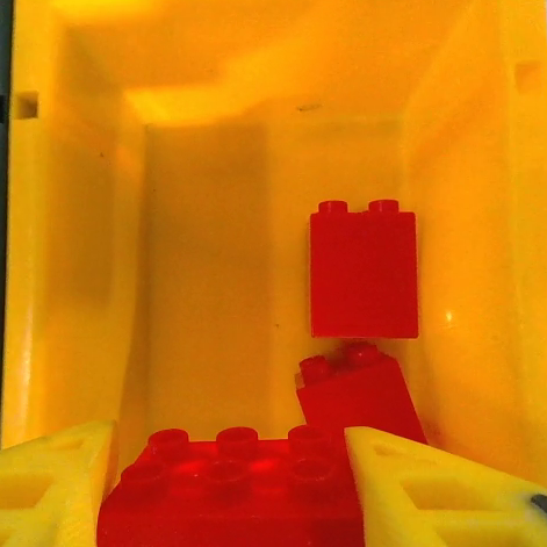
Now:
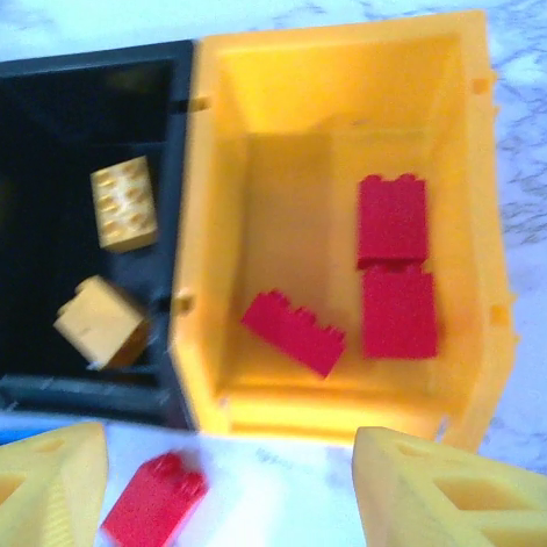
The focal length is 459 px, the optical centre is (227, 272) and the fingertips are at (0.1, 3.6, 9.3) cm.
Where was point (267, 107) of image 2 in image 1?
[163, 87]
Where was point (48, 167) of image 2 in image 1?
out of view
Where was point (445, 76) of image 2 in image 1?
[450, 44]
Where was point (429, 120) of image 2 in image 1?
[417, 104]
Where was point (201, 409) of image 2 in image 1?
out of view
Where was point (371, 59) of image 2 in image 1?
[327, 15]
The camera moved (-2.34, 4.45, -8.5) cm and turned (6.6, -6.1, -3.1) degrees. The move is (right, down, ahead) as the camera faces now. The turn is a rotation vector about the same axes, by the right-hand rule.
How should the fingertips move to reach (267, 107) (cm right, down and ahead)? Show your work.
In image 1: (163, 87)
Lens distortion: small
Without the rotation = (163, 87) rotated by (-6.6, 6.1, 3.1) degrees = (222, 145)
Disparity in x = 222 − 267 = -45 px
Pixels from centre = 222 − 227 = -5 px
Depth = (focal length × move right − pixels from centre × move ahead) ÷ disparity = (459 × (-2.34) − (-5) × (-8.5)) ÷ (-45) = (-1074.06 − 42.5) ÷ (-45) = -1116.56 ÷ (-45) = 24.8 cm
Right of the camera = (x − centre x) × depth ÷ focal length = (267 − 227) × 24.8 ÷ 459 = 2.2 cm
Down from the camera = (y − centre y) × depth ÷ focal length = (107 − 272) × 24.8 ÷ 459 = -8.9 cm
Offset = (right, down, depth) − fingertips = (2.2, -8.9, 24.8) − (0.1, 3.6, 9.3) = (2.1, -12.5, 15.5) cm
Would the fingertips close on that exact spot? no
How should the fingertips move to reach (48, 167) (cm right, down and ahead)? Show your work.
In image 1: out of view, so can't triangulate
Depth ≈ 28.2 cm
Right of the camera = (x − centre x) × depth ÷ focal length = (48 − 227) × 28.2 ÷ 459 = -11.0 cm
Down from the camera = (y − centre y) × depth ÷ focal length = (167 − 272) × 28.2 ÷ 459 = -6.5 cm
Offset = (right, down, depth) − fingertips = (-11.0, -6.5, 28.2) − (0.1, 3.6, 9.3) = (-11.1, -10.1, 18.9) cm
Would the fingertips close on that exact spot? no
